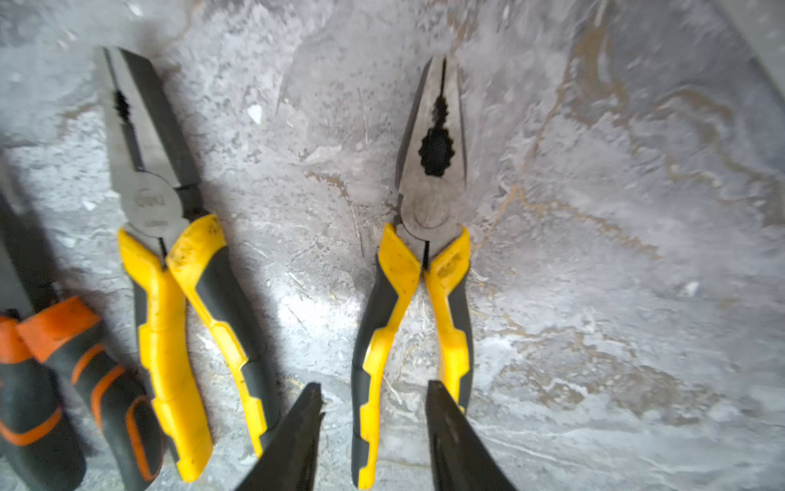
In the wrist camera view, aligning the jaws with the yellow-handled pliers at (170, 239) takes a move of 77 mm to the left and 43 mm up.
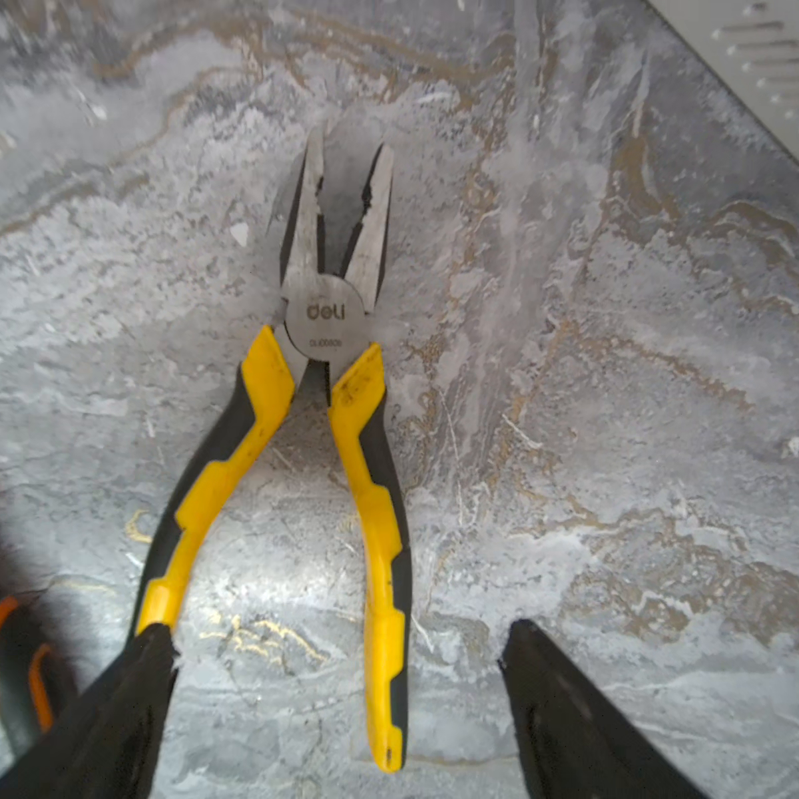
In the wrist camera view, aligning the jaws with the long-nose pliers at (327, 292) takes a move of 6 mm to the left and 56 mm up.
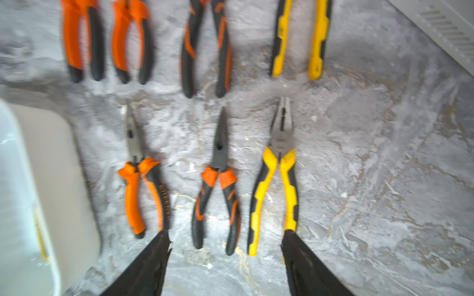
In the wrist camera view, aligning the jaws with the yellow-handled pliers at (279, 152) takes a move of 54 mm to the right and 1 mm up.
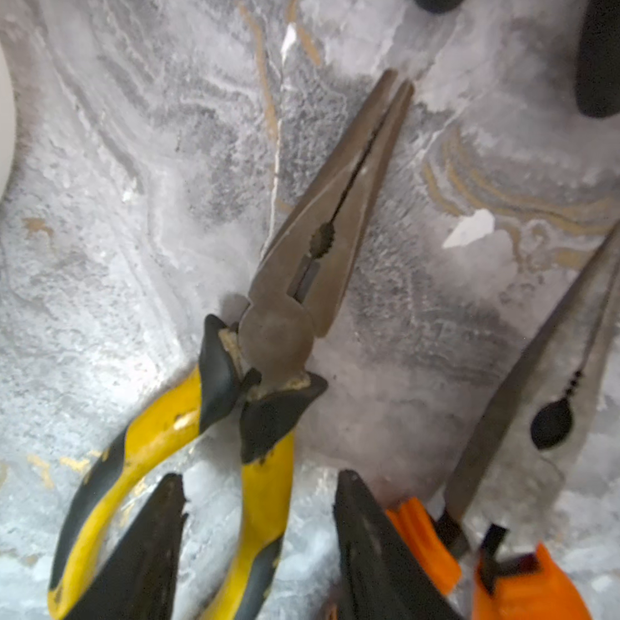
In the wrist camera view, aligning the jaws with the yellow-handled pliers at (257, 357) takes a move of 3 mm to the left and 34 mm up.
